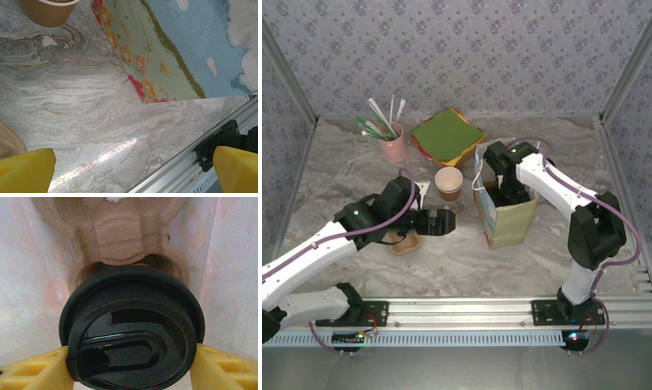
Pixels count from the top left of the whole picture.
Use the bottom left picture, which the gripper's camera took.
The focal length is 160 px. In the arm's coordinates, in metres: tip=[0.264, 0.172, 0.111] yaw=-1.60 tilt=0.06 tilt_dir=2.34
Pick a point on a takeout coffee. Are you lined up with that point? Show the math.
Takeout coffee: pixel (131, 334)
Going straight down, the gripper lands at: (131, 353)
Gap right in the picture ≈ 0.000 m
Gap up in the picture ≈ 0.020 m
Picture right, in the arm's axes = (cos(yaw), sin(yaw)) = (cos(-1.60), sin(-1.60)) = (-0.029, -1.000)
Picture up, in the arm's axes = (-sin(yaw), cos(yaw)) = (1.000, -0.029)
Move = gap right · picture right + gap up · picture up = 0.000 · (-0.029, -1.000) + 0.020 · (1.000, -0.029) = (0.020, -0.001) m
New position = tip + move = (0.264, 0.172) + (0.020, -0.001) = (0.284, 0.171) m
Length of the move = √(0.020² + (-0.001)²) = 0.02002 m
Lined up (within 0.02 m)? 0.02002 ≥ 0.02, so no
